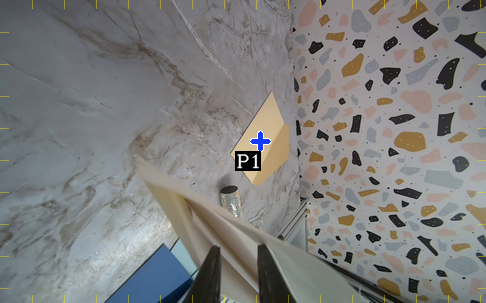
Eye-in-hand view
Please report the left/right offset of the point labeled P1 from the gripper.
Right by 5.4 cm

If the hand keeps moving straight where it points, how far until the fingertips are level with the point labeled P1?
35.9 cm

